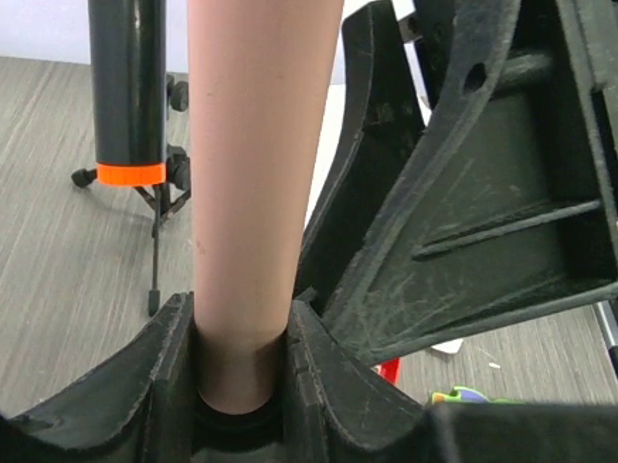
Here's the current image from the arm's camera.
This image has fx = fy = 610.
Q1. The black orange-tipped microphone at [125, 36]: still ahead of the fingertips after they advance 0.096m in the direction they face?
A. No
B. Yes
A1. B

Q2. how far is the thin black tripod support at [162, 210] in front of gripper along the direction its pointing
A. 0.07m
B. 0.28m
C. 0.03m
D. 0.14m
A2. B

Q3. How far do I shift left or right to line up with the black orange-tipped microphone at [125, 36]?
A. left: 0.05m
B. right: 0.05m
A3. A

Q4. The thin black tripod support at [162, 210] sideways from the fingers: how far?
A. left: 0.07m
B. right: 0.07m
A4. A

